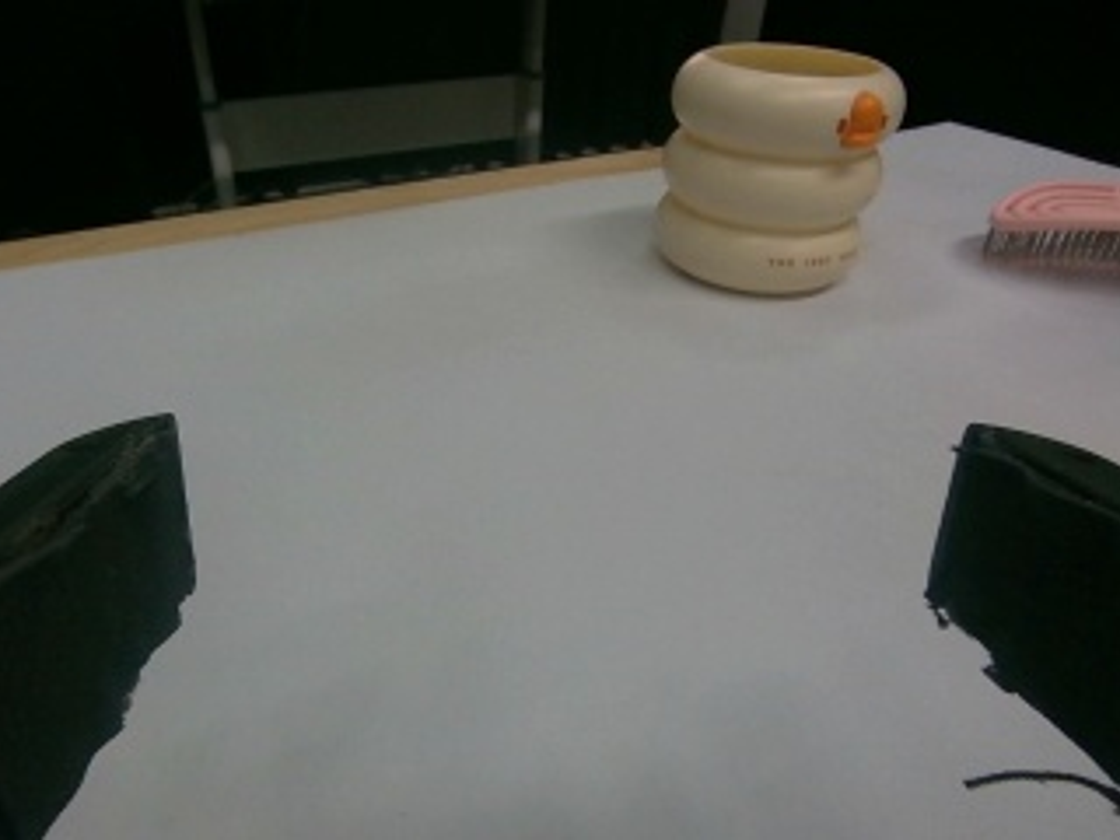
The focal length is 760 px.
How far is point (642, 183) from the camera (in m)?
0.505
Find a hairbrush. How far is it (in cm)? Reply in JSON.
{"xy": [1114, 225], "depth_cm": 37.6}
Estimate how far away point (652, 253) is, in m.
0.411
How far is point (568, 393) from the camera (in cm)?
29.8
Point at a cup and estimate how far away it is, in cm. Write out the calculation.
Location: (778, 166)
Edge pixels: (663, 152), (881, 184)
Size in the image = sqrt((881 - 663)^2 + (184 - 152)^2) = 220 px
Actual size: about 10.0 cm
Depth = focal length * actual size / size in the image = 760 * 10.0 / 220 = 34.5 cm
